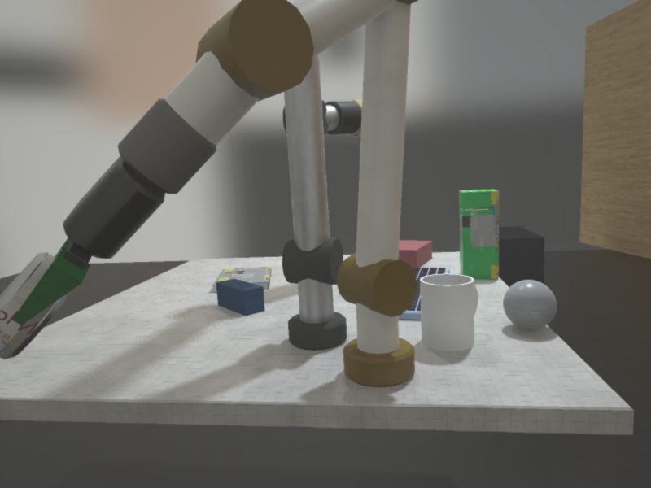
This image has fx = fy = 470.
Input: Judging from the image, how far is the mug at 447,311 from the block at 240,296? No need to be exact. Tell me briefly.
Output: About 39 cm, straight-line.
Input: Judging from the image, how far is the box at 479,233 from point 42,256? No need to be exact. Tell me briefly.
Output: About 85 cm, straight-line.
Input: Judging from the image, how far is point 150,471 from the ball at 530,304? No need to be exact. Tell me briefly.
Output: About 151 cm, straight-line.
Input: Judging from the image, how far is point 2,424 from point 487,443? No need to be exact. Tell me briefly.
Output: About 201 cm, straight-line.
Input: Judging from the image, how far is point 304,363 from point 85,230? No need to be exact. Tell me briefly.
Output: About 37 cm, straight-line.
